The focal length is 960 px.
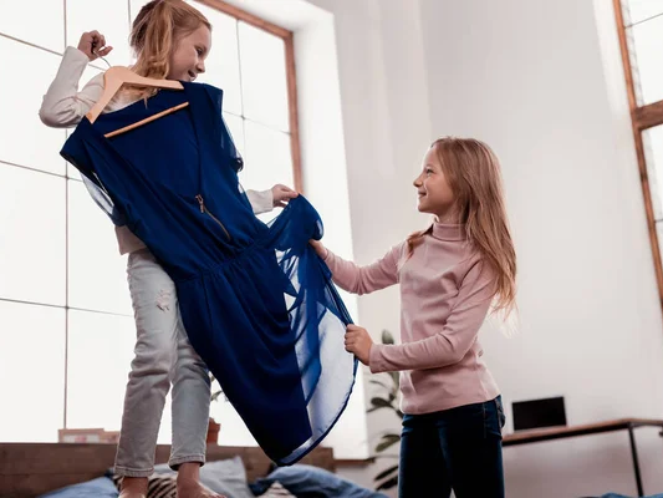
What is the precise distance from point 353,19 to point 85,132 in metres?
3.97

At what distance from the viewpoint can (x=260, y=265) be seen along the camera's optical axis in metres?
2.16

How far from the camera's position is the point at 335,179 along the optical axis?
5.54m

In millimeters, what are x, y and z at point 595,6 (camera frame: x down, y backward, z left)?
(-1363, -5408, -1485)

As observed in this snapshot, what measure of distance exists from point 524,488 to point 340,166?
206 centimetres

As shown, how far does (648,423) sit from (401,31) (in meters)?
2.89

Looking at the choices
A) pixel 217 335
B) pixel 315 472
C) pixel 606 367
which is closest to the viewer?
pixel 217 335

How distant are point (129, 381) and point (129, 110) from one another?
0.61 metres

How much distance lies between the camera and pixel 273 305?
2161 mm

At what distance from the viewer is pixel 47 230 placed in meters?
4.27

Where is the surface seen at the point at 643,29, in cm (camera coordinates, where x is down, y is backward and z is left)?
(-124, -543, -176)

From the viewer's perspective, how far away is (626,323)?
4.95 m

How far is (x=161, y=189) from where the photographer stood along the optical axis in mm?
2095

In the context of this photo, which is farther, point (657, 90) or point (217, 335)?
point (657, 90)

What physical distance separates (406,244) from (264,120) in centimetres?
324

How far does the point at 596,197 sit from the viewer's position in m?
5.18

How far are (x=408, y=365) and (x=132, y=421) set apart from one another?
0.64 meters

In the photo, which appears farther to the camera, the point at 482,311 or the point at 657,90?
the point at 657,90

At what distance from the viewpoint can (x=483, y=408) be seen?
7.20 feet

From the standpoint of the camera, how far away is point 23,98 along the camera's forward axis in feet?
14.1

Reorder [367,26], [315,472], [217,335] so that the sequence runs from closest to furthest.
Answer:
[217,335] → [315,472] → [367,26]

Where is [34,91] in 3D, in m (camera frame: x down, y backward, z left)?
(-0.72, -4.35, 1.36)

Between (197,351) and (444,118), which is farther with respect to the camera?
(444,118)
